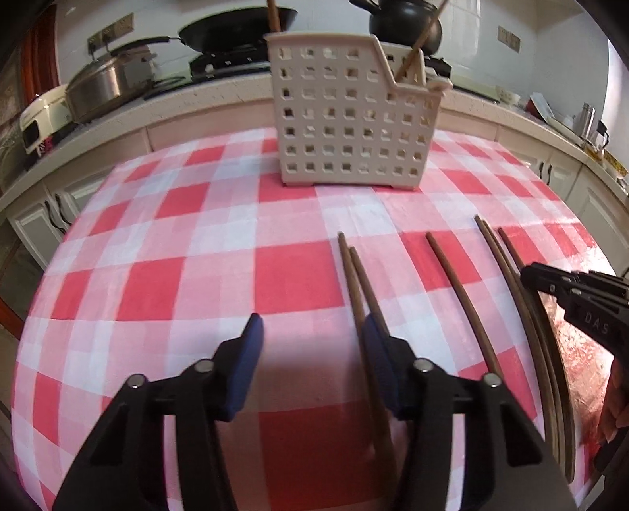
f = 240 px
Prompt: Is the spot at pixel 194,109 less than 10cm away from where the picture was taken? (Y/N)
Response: N

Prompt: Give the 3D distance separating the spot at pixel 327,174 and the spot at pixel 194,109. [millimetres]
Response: 270mm

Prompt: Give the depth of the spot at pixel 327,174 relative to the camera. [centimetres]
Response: 22.5cm

